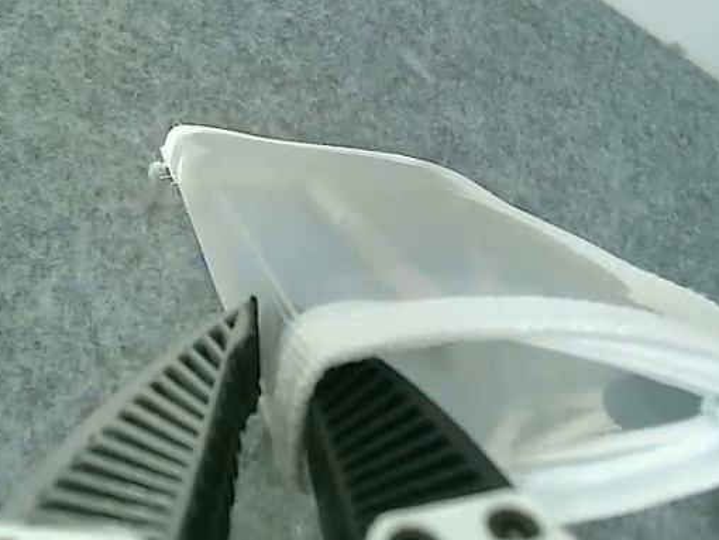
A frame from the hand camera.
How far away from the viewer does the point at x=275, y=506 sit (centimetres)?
25.6

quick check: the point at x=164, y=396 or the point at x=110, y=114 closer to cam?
point at x=164, y=396

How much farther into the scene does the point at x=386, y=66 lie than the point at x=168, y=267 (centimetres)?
6.2

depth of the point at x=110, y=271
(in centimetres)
25.1

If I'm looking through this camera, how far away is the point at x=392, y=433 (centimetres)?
9.8

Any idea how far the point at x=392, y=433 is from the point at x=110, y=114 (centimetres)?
22.0

